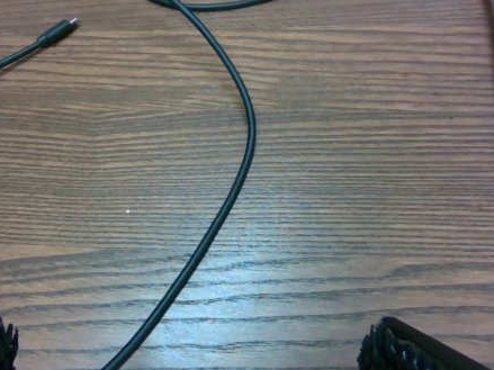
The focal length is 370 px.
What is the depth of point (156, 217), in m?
0.199
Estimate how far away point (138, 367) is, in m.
0.168
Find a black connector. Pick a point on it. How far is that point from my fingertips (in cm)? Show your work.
Where the fingertips would meet: pixel (196, 335), depth ≈ 9.5 cm
Black connector: pixel (54, 35), depth ≈ 26.0 cm
Forward = object depth − fingertip depth = 26.0 − 9.5 = 16.5 cm
Right of the fingertips ≈ -10.2 cm
Down from the fingertips ≈ -15.3 cm
Distance = √(forward² + right² + down²) = √(16.5² + (-10.2)² + (-15.3)²) = 24.7 cm
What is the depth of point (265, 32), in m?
0.251
